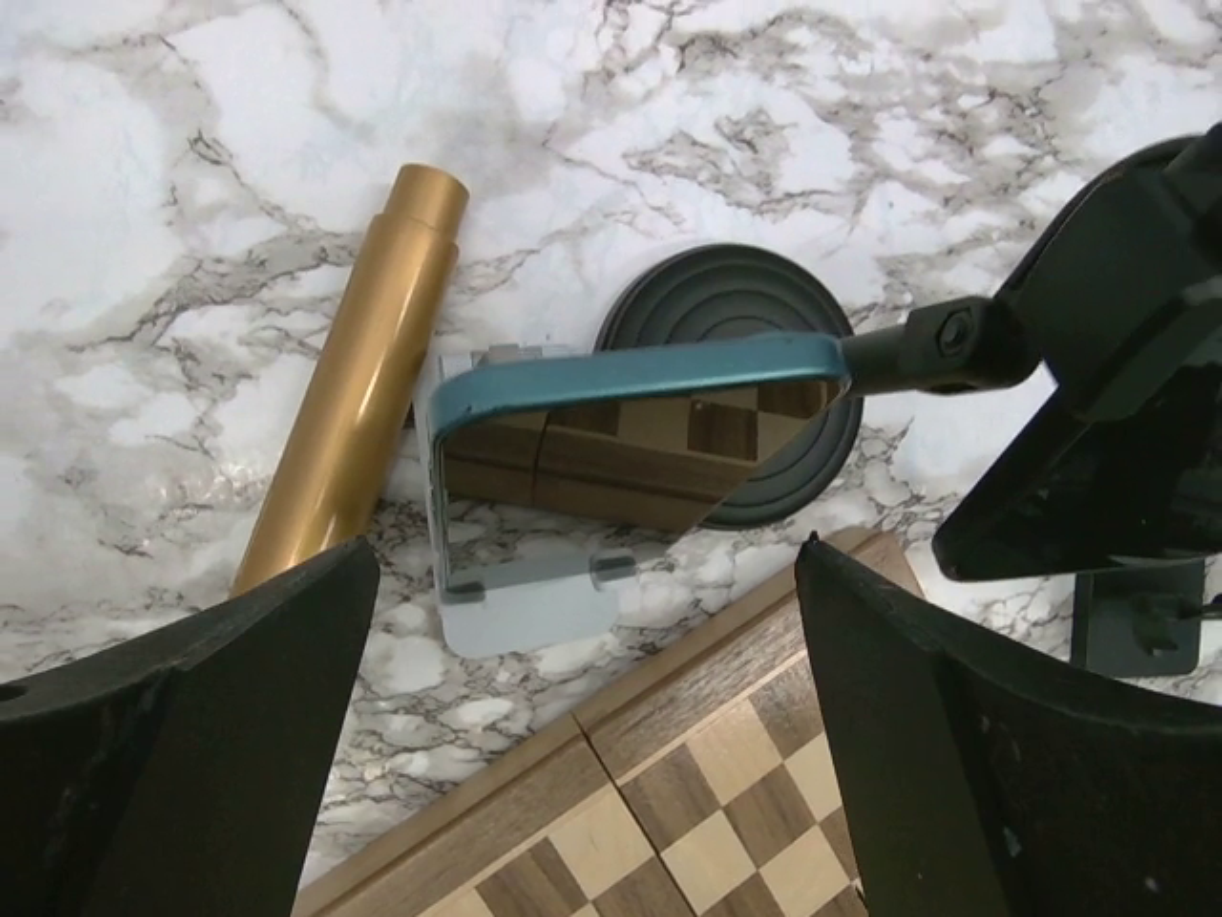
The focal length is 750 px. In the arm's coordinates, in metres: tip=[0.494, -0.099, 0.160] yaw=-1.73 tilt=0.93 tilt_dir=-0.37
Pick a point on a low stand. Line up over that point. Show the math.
Low stand: pixel (1135, 616)
Spot straight below the gripper: (518, 533)
Offset right in the picture ≈ 0.297 m
Offset up in the picture ≈ -0.047 m
Picture right, in the arm's axes = (cos(yaw), sin(yaw)) = (cos(-1.73), sin(-1.73)) = (-0.159, -0.987)
Picture up, in the arm's axes = (-sin(yaw), cos(yaw)) = (0.987, -0.159)
Move = offset right × picture right + offset up × picture up = 0.297 × (-0.159, -0.987) + (-0.047) × (0.987, -0.159) = (-0.094, -0.286) m
Goal = tip + move = (0.494, -0.099) + (-0.094, -0.286) = (0.400, -0.385) m
Distance to move = √((-0.094)² + (-0.286)²) = 0.301 m
Lined up already (within 0.02 m)? 0.301 ≥ 0.02, so no
